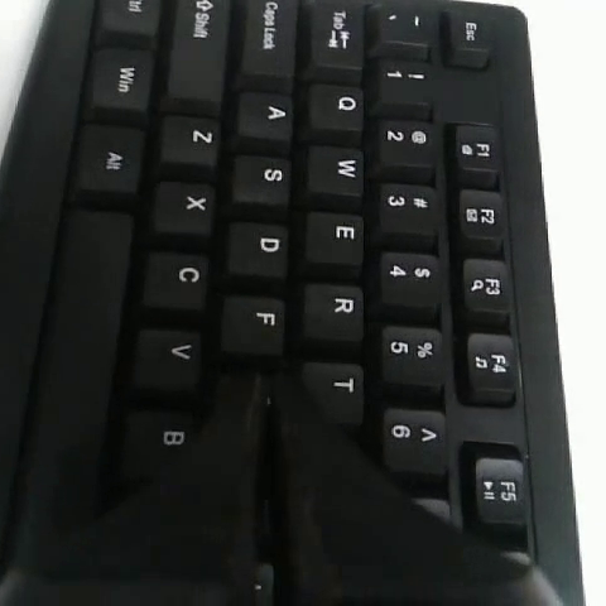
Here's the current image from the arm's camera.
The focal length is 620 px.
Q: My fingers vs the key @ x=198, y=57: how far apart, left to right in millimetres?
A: left 17 millimeters
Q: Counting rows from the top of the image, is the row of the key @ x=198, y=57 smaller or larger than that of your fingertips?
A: smaller
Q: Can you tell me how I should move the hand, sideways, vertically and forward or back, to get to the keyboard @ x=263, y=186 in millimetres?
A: left 0 millimeters, then up 40 millimeters, then forward 54 millimeters
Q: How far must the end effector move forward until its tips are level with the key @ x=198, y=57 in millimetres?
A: roughly 76 millimeters
